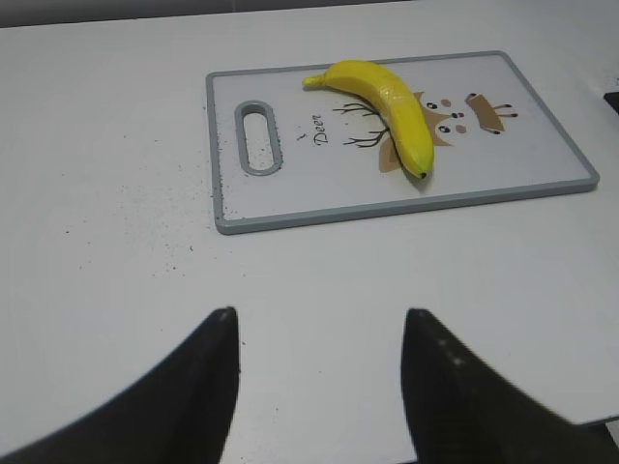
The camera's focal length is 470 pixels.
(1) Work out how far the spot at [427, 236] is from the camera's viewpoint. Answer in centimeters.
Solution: 41.1 centimeters
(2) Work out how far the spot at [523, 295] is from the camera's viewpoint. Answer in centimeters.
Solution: 37.6 centimeters
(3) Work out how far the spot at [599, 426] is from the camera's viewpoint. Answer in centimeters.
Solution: 32.1 centimeters
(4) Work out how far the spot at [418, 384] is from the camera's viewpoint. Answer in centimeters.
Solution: 10.4 centimeters
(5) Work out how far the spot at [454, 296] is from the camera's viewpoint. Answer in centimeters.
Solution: 37.5 centimeters
